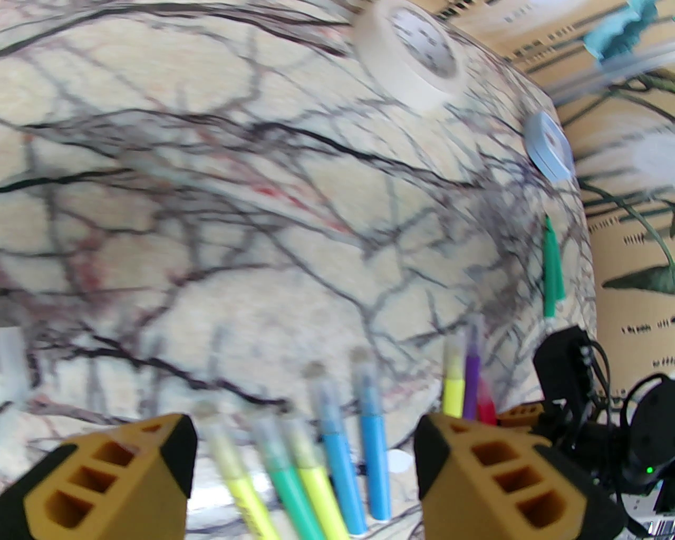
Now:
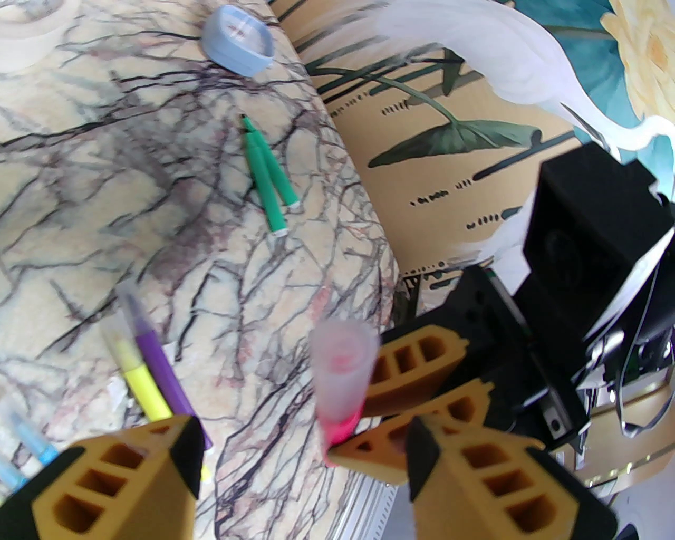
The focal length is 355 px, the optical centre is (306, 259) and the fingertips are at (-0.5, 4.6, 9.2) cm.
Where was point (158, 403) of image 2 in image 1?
[458, 410]
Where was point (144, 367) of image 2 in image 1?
[463, 381]
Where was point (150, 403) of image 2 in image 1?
[453, 408]
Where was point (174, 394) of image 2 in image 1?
[467, 410]
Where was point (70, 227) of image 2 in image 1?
[448, 257]
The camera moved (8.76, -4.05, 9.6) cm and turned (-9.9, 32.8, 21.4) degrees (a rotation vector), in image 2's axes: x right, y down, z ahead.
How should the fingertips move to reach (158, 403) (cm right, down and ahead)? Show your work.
Same point in image 1: (458, 410)
Lens distortion: too large to triangulate
Depth ~ 19.2 cm
Right of the camera ~ -9.2 cm
Down from the camera ~ 9.0 cm
Offset = (right, down, depth) - fingertips = (-9.2, 9.0, 19.2) - (-0.5, 4.6, 9.2) = (-8.7, 4.4, 10.0) cm
If I closed now, would that point be between the fingertips? no
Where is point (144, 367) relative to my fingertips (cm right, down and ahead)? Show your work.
Same point in image 1: (463, 381)
Lens distortion: too large to triangulate
Depth ~ 19.2 cm
Right of the camera ~ -10.0 cm
Down from the camera ~ 6.7 cm
Offset = (right, down, depth) - fingertips = (-10.0, 6.7, 19.2) - (-0.5, 4.6, 9.2) = (-9.5, 2.1, 10.0) cm
If I closed now, would that point be between the fingertips? no
